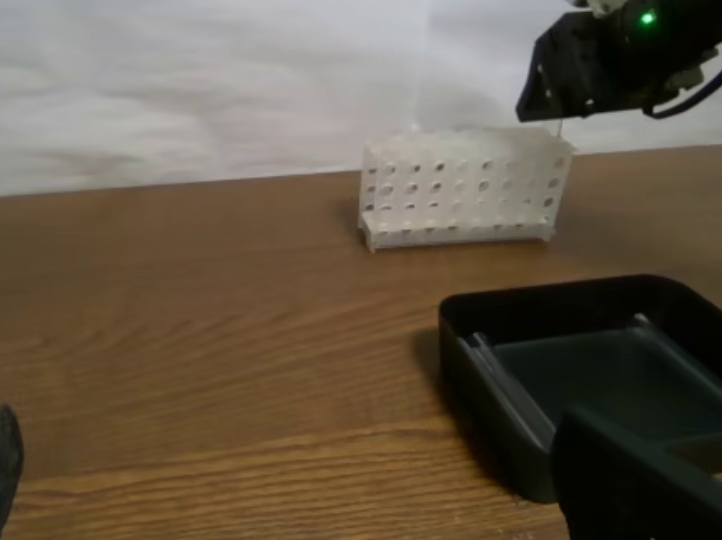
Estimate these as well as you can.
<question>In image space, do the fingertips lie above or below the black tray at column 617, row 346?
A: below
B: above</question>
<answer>A</answer>
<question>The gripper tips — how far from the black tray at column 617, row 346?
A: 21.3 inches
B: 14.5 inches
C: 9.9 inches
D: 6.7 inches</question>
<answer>B</answer>
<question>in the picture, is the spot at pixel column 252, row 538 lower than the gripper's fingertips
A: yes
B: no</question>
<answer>A</answer>
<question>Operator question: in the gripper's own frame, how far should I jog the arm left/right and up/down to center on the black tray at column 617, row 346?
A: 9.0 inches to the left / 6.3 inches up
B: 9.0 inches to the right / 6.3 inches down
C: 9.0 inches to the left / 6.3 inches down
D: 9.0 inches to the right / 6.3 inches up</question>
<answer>B</answer>
